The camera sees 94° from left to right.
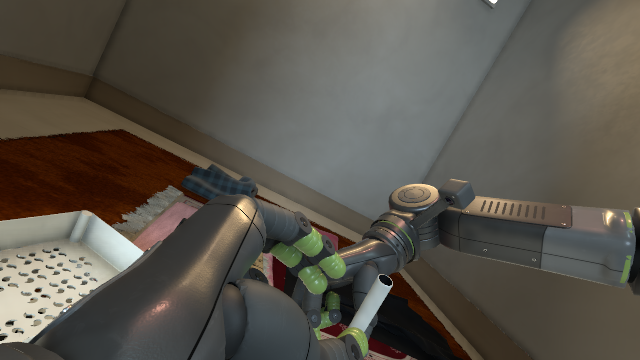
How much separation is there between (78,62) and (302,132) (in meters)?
1.309

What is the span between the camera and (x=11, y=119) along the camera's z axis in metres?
1.034

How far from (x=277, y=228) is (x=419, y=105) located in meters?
2.218

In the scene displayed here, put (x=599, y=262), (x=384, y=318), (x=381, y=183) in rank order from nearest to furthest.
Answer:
1. (x=599, y=262)
2. (x=384, y=318)
3. (x=381, y=183)

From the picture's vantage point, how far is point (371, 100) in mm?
2101

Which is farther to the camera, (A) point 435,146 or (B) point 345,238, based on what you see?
(A) point 435,146

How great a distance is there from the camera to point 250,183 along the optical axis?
1.318 meters

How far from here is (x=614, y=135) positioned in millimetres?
1211

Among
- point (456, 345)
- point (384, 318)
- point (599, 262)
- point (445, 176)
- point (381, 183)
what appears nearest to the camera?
point (599, 262)

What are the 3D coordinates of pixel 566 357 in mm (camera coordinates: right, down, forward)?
(838, 603, 1013)

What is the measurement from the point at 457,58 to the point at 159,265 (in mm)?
2471

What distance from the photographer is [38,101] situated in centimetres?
133.6

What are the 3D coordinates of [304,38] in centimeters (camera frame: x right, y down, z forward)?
(-10.1, -92.3, 194.5)

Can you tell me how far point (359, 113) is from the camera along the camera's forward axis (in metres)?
2.106

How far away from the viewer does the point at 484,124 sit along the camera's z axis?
6.429 ft

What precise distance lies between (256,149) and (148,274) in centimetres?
201.0

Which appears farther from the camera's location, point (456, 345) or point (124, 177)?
point (456, 345)

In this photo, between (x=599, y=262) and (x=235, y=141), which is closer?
(x=599, y=262)

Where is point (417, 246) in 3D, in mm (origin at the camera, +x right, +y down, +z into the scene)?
(115, 79, 352)

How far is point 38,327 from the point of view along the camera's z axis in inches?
14.89

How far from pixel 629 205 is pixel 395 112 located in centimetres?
135.3

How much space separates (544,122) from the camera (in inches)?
60.82

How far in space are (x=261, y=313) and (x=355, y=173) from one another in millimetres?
2121
